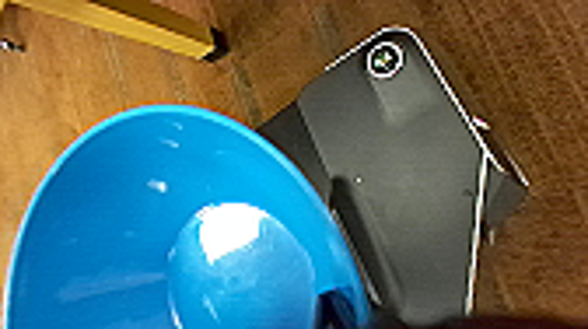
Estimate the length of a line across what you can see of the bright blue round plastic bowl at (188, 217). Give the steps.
Real size ~ 14.5 cm
Edge pixels: (26, 217), (330, 217)
Apparent size = 330 - 26 = 304 px
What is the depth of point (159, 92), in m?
1.255
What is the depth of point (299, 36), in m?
0.883
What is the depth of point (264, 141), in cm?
14.0
